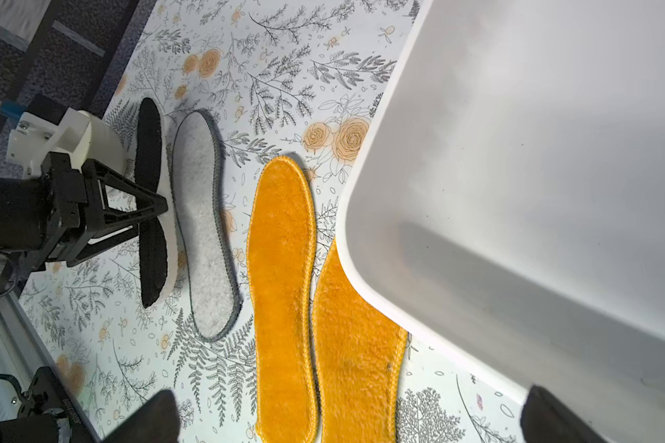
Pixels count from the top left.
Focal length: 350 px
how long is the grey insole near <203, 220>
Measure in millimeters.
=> 260 millimeters
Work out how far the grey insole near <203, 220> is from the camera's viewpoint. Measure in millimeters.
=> 372 millimeters
